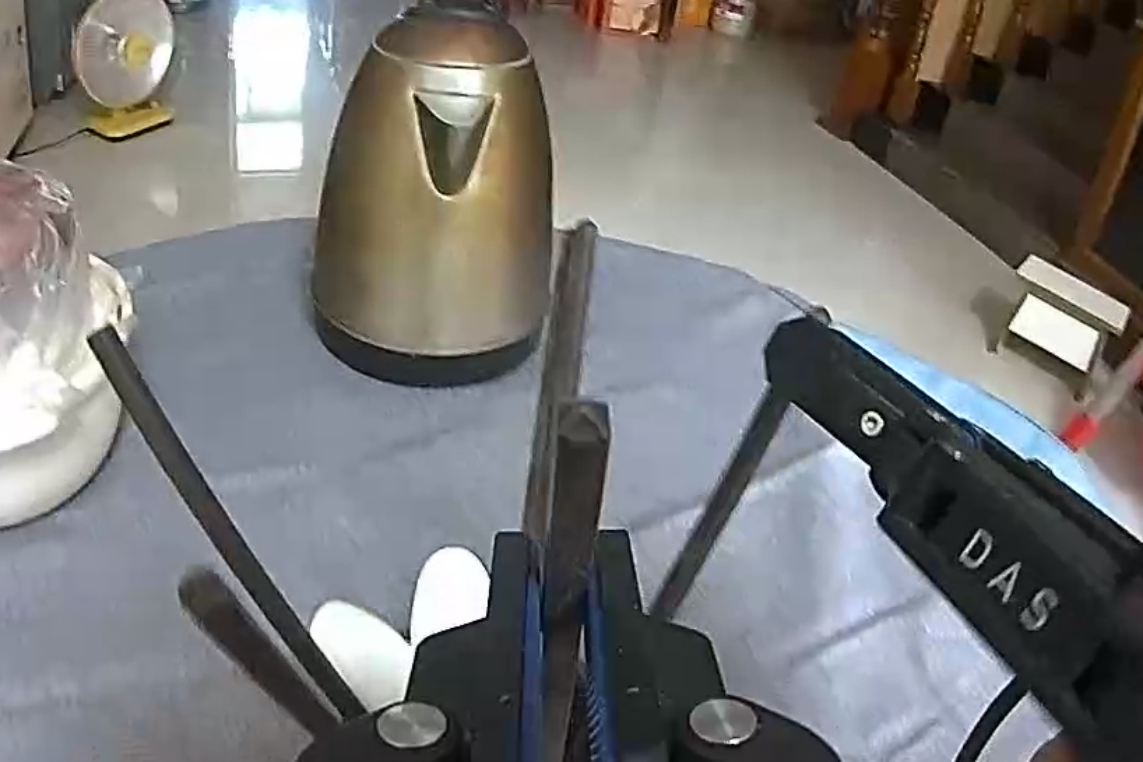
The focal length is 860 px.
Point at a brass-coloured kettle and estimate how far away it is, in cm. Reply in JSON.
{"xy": [431, 216], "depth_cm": 48.0}
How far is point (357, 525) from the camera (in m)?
0.423
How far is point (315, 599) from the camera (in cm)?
37.9
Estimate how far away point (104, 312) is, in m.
0.371
